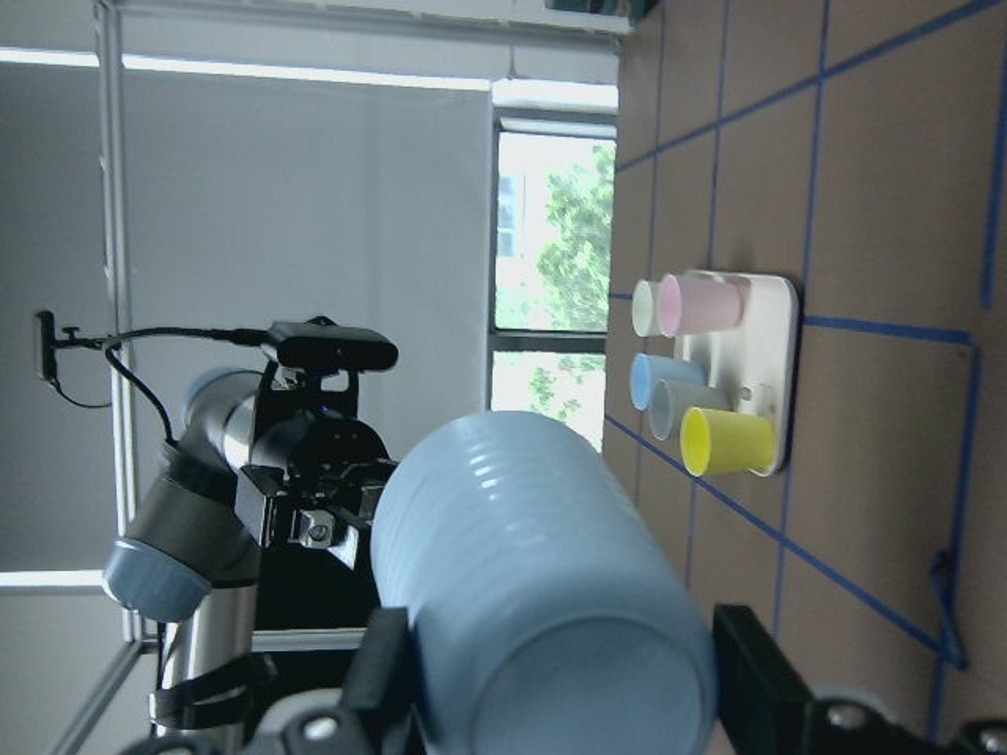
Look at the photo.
Query: I'd like to know the width of the IKEA cup seen at (x=694, y=302). Measure in cm. Format: JSON
Result: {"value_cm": 6.8}
Query: What's your best estimate of how long the IKEA cup seen at (x=694, y=302) is, in cm? Format: JSON
Result: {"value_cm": 9.9}
Query: how far away is the IKEA cup seen at (x=694, y=302) from the camera in this shot
Measure in cm. Format: JSON
Result: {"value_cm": 85.9}
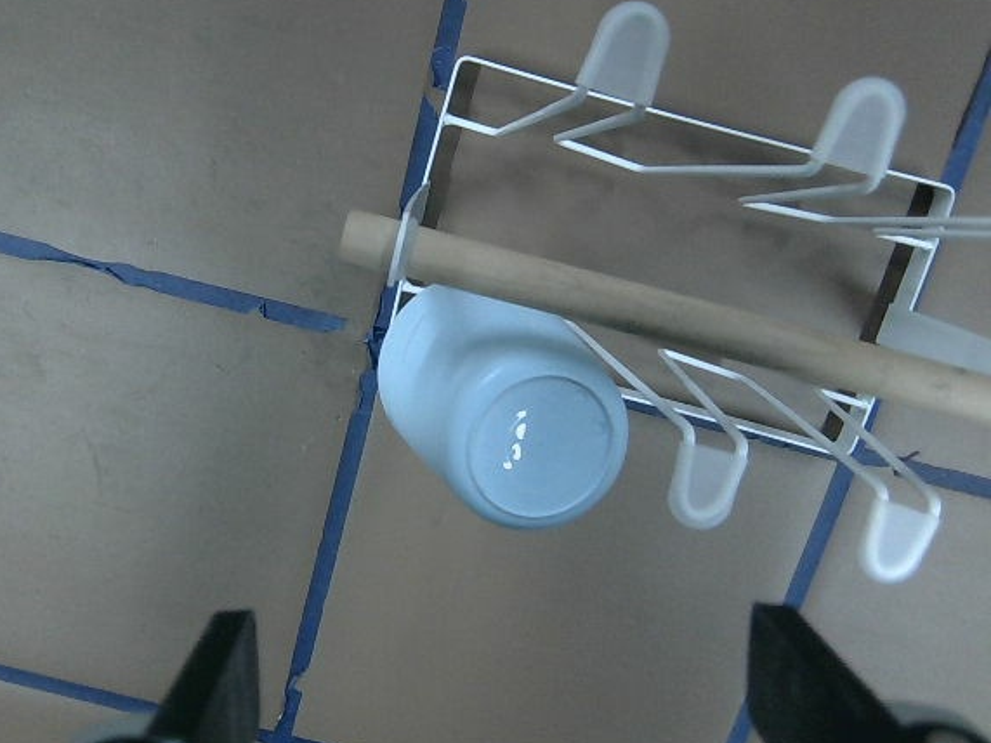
Query: how far away is the IKEA cup seen at (x=495, y=391) from the camera in this shot
Measure in cm. Format: JSON
Result: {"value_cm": 22.9}
